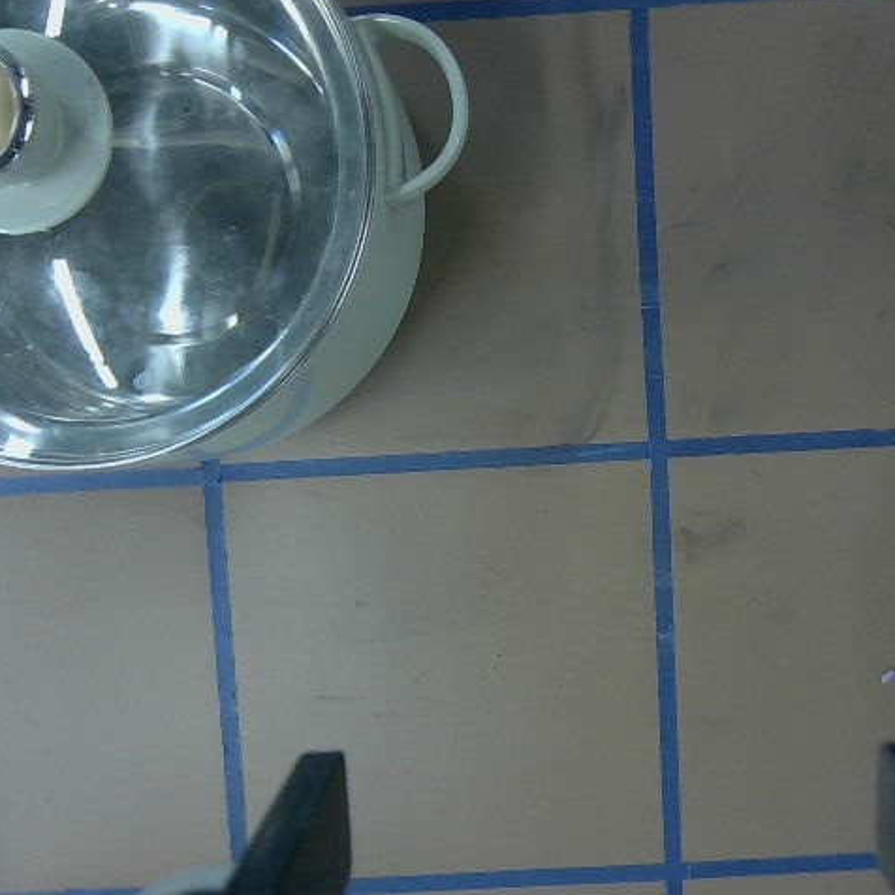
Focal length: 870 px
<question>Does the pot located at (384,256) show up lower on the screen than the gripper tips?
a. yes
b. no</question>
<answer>b.</answer>
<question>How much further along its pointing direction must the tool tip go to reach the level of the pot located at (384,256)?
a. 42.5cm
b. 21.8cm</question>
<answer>b.</answer>
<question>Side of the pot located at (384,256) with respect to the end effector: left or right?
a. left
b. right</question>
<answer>a.</answer>
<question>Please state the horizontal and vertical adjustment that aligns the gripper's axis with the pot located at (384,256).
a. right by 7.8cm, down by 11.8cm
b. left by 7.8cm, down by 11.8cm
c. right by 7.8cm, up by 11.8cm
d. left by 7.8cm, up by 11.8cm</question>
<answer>d.</answer>
